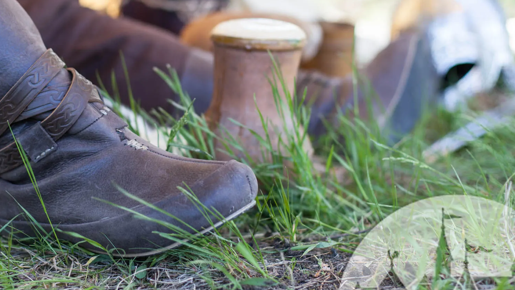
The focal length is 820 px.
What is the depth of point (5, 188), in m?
0.772
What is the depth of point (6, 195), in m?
0.771
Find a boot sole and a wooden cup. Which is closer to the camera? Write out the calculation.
Boot sole: pixel (141, 253), depth: about 71.9 cm
Wooden cup: pixel (253, 83), depth: about 86.2 cm
Depths: 71.9 < 86.2
Answer: boot sole
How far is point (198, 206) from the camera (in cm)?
70.2
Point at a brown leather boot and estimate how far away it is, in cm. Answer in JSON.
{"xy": [44, 115], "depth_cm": 74.6}
